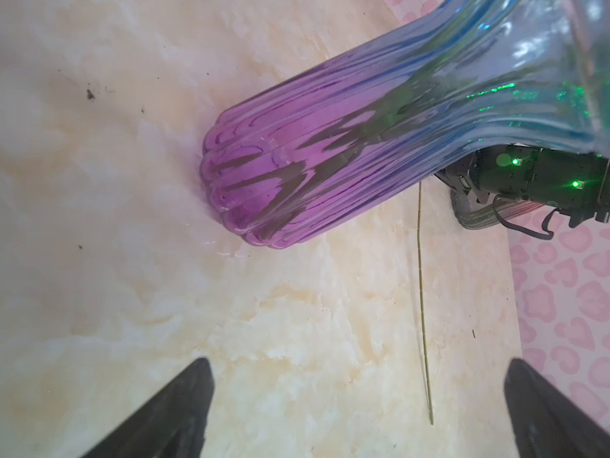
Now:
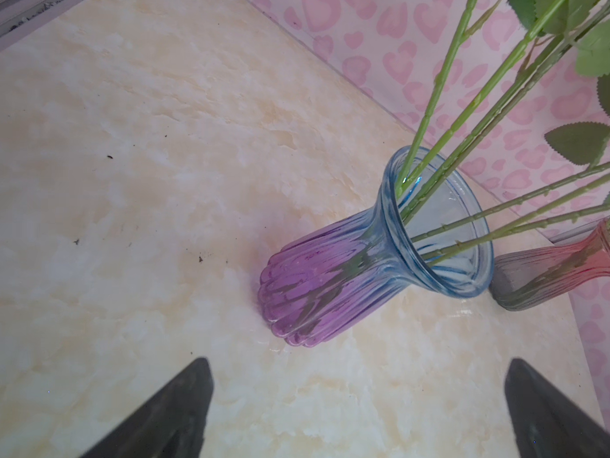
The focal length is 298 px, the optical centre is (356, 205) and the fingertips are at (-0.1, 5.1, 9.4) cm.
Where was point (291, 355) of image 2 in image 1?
[250, 260]
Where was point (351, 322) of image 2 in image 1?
[353, 213]
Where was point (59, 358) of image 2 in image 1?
out of view
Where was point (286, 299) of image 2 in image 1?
[244, 178]
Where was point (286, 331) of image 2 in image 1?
[245, 225]
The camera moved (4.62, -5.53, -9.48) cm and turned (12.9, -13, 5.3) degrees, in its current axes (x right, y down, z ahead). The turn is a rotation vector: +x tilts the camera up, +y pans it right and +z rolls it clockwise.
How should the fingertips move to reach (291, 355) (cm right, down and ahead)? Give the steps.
In image 1: (250, 260)
Lens distortion: small
Corrected for the turn = (250, 260) rotated by (-12.9, 13, -5.3) degrees = (326, 336)
Parallax in x = 326 - 291 = 35 px
Pixels from centre = 326 - 356 = -30 px
Depth = (focal length × move right - pixels from centre × move ahead) / parallax = (298 × 4.62 - (-30) × (-9.48)) / 35 = (1376.76 - 284.4) / 35 = 1092.36 / 35 = 31.2 cm
Right of the camera ≈ -6.8 cm
Down from the camera ≈ 14.7 cm
Offset = (right, down, depth) - fingertips = (-6.8, 14.7, 31.2) - (-0.1, 5.1, 9.4) = (-6.7, 9.6, 21.8) cm
Would the fingertips close on that exact spot? no
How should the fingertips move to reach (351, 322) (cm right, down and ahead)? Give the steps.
In image 1: (353, 213)
Lens distortion: small
Corrected for the turn = (353, 213) rotated by (-12.9, 13, -5.3) degrees = (427, 280)
Parallax in x = 427 - 351 = 76 px
Pixels from centre = 427 - 356 = 71 px
Depth = (focal length × move right - pixels from centre × move ahead) / parallax = (298 × 4.62 - 71 × (-9.48)) / 76 = (1376.76 - (-673.08)) / 76 = 2049.84 / 76 = 27.0 cm
Right of the camera ≈ -0.4 cm
Down from the camera ≈ 10.0 cm
Offset = (right, down, depth) - fingertips = (-0.4, 10.0, 27.0) - (-0.1, 5.1, 9.4) = (-0.3, 4.9, 17.6) cm
Would the fingertips close on that exact spot? no
